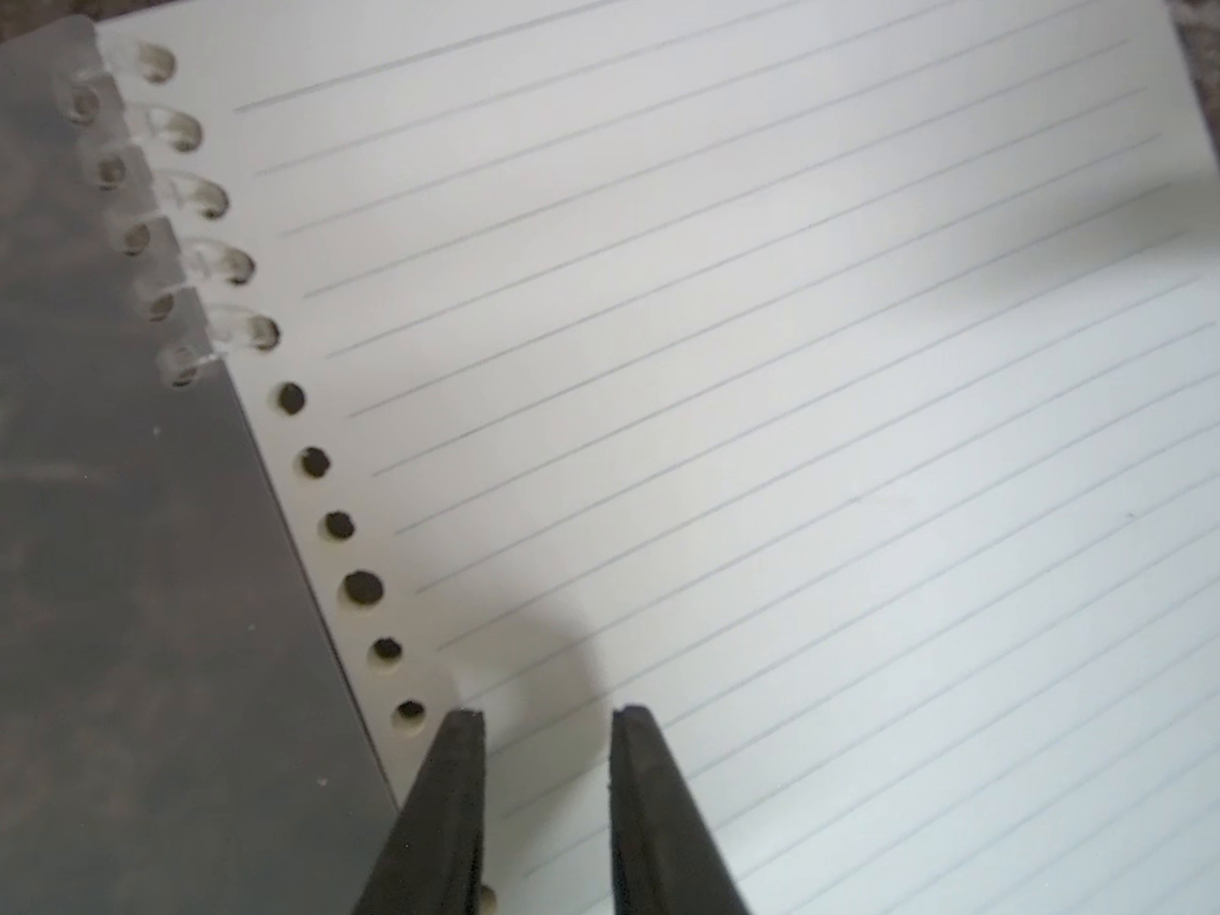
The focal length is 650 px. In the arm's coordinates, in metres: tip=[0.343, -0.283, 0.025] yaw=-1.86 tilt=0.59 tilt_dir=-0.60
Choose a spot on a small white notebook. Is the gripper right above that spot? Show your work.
Small white notebook: at (774, 368)
Going straight down, the gripper lands at: (533, 716)
Offset right in the image ~ 0.041 m
Offset up in the image ~ 0.052 m
Image right, in the arm's axes = (cos(yaw), sin(yaw)) = (cos(-1.86), sin(-1.86)) = (-0.285, -0.958)
Image up, in the arm's axes = (-sin(yaw), cos(yaw)) = (0.958, -0.285)
Move = offset right * image right + offset up * image up = 0.041 * (-0.285, -0.958) + 0.052 * (0.958, -0.285) = (0.038, -0.054) m
New position = tip + move = (0.343, -0.283) + (0.038, -0.054) = (0.381, -0.337) m
Distance to move = sqrt(0.038**2 + (-0.054)**2) = 0.066 m
Lined up (within 0.02 m)? 0.066 >= 0.02, so no
